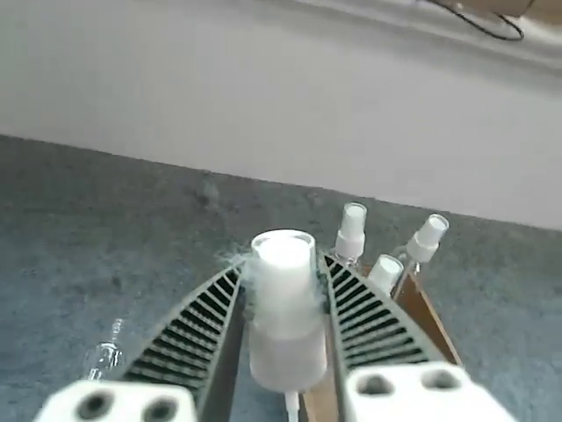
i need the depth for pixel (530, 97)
482 millimetres

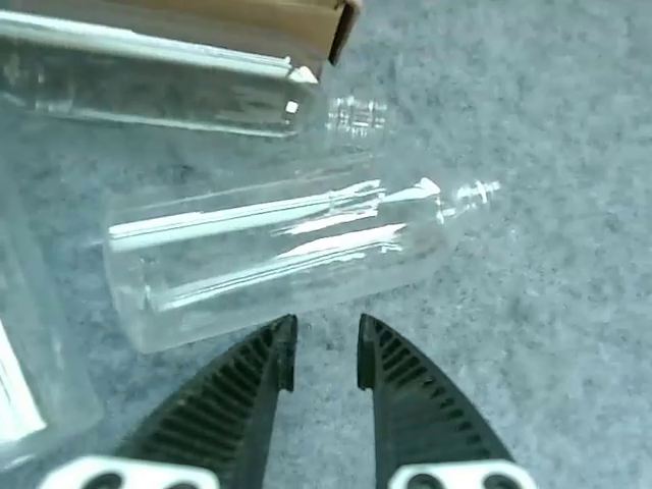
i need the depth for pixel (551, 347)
161 millimetres

